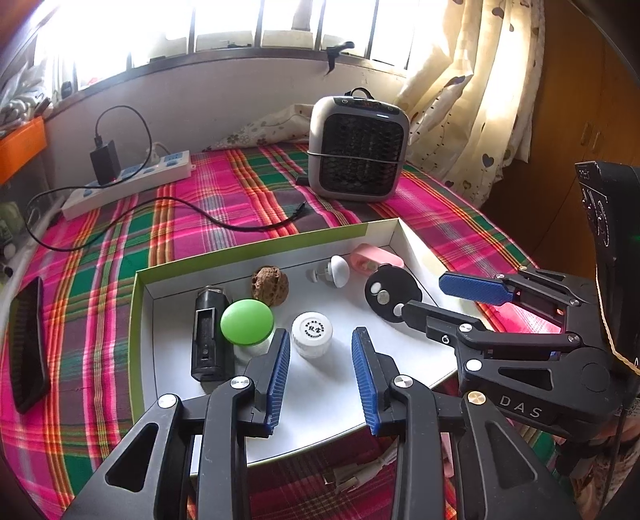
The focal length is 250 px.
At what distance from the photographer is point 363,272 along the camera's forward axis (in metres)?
0.216

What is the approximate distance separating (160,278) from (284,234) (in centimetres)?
12.8

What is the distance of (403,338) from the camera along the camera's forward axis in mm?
179

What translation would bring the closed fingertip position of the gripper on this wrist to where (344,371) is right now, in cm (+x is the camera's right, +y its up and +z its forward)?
(1.7, -3.2, 2.7)

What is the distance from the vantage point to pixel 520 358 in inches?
3.18

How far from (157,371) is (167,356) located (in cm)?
1.5

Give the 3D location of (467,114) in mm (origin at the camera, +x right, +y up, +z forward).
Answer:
(432, 464, 518)

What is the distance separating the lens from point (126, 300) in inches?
6.70

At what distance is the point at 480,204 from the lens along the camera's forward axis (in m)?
0.790

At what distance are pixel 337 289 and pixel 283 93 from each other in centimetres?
46.9

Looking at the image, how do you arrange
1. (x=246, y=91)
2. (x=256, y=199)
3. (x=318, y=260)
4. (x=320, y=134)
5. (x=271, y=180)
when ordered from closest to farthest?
(x=318, y=260)
(x=320, y=134)
(x=256, y=199)
(x=271, y=180)
(x=246, y=91)

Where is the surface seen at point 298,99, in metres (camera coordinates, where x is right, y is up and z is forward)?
(-0.047, 0.384, 0.452)

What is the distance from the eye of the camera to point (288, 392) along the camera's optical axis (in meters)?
0.143

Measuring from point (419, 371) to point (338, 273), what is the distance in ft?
0.321

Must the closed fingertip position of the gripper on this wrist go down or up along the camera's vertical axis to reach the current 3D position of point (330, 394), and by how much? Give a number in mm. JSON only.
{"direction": "down", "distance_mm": 44}

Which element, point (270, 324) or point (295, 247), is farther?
point (295, 247)

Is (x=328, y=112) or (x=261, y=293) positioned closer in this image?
(x=261, y=293)

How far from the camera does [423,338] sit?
17.9cm

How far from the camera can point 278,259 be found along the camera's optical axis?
0.204 metres

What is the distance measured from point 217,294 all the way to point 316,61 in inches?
21.36

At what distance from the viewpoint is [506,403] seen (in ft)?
0.213

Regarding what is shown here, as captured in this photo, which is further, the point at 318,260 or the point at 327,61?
the point at 327,61

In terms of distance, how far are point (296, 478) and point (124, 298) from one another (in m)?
0.200

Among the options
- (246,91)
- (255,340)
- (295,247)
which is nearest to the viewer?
(255,340)

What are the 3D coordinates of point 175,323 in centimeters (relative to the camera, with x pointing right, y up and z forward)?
(-11.1, -3.9, 16.5)

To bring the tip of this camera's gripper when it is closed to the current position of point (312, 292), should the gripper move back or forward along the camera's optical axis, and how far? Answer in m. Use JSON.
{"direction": "forward", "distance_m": 0.070}

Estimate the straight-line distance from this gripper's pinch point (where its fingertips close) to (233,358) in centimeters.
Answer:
6.3
